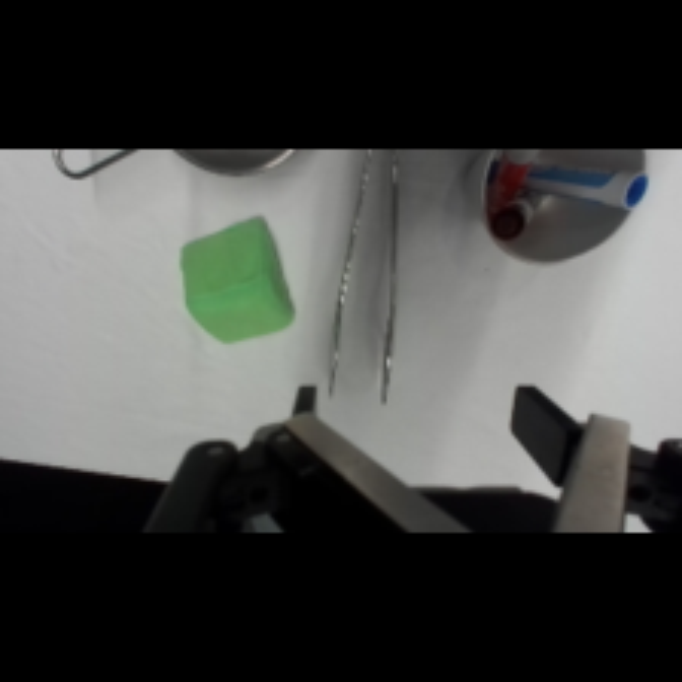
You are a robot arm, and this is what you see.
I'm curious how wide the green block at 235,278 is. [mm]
84 millimetres

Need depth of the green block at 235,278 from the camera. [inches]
12.4 inches

